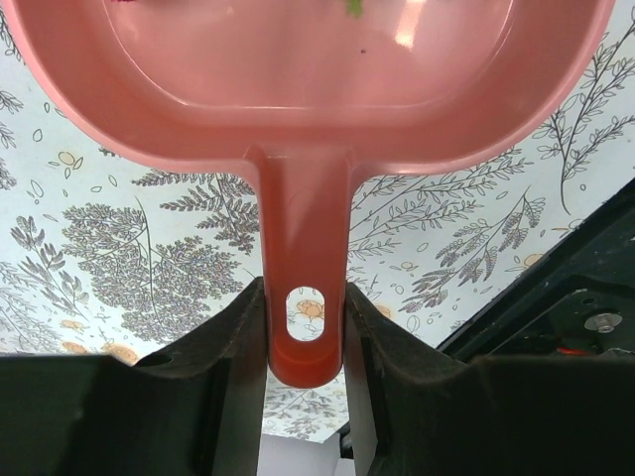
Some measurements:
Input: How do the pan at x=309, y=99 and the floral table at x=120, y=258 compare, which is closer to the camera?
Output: I'd say the pan.
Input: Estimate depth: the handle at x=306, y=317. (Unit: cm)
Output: Roughly 26.7cm from the viewpoint.
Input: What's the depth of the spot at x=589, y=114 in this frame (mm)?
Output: 145mm or so.
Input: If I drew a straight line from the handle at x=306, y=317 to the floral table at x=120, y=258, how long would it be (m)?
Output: That's roughly 0.124m.
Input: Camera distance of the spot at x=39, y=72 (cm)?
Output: The camera is 9.2cm from the spot at x=39, y=72.
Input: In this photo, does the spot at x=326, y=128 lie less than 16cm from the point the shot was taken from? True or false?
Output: true
